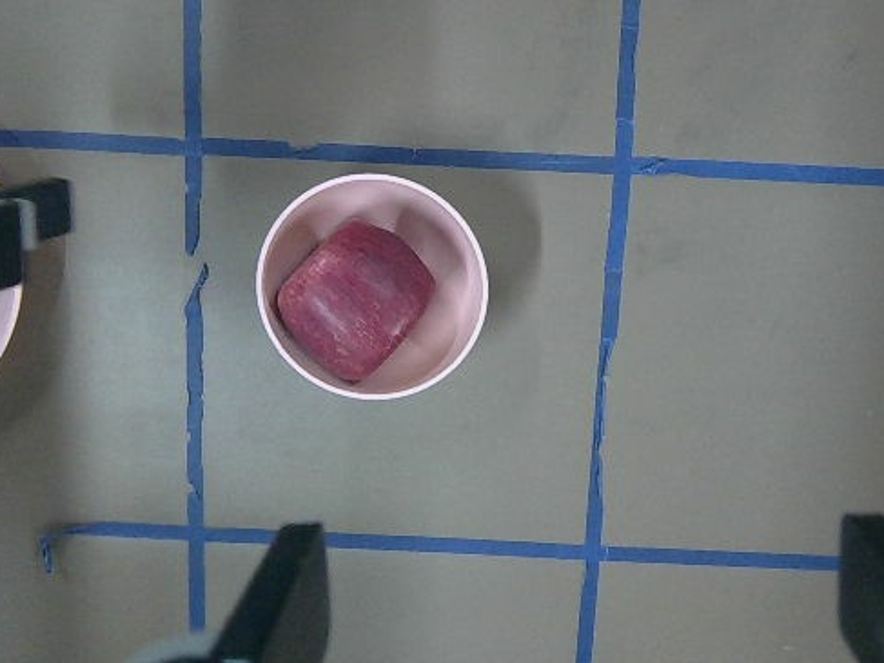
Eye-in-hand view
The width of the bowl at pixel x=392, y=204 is 11.8 cm.
